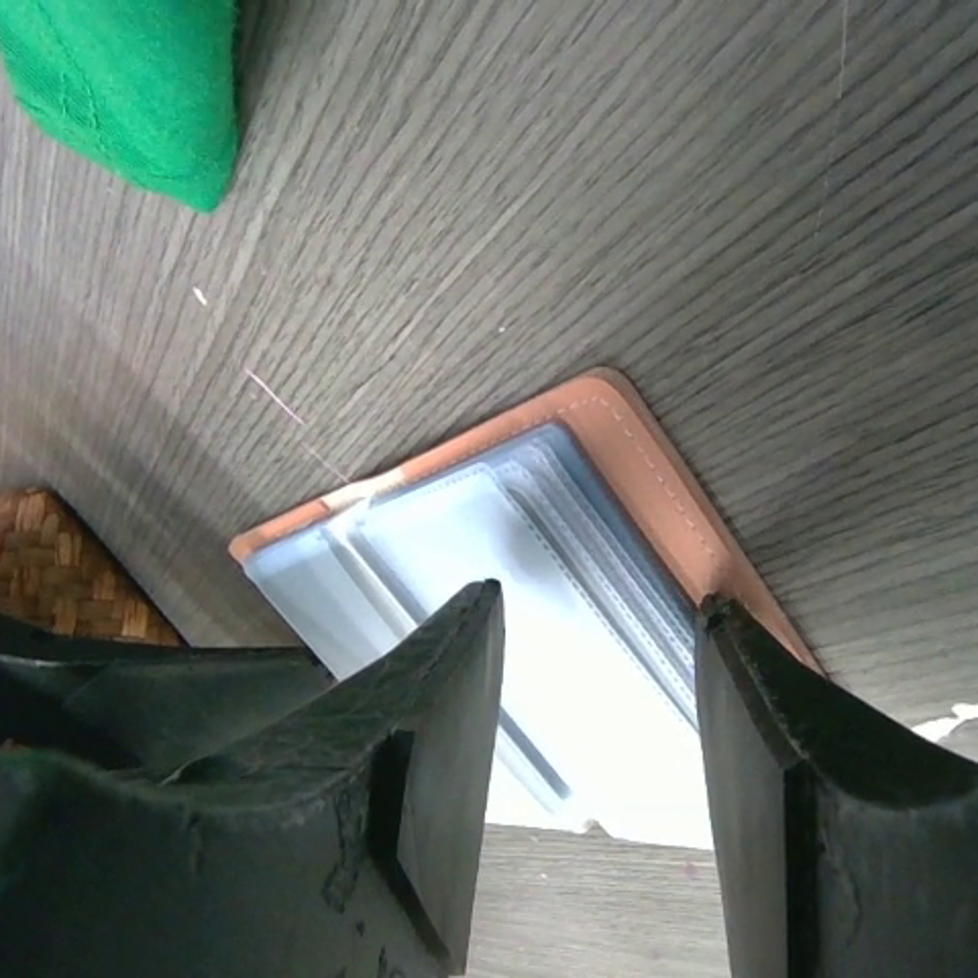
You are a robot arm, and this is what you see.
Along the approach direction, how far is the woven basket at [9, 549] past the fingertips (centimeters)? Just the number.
9.4
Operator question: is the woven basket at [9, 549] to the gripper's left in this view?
Yes.
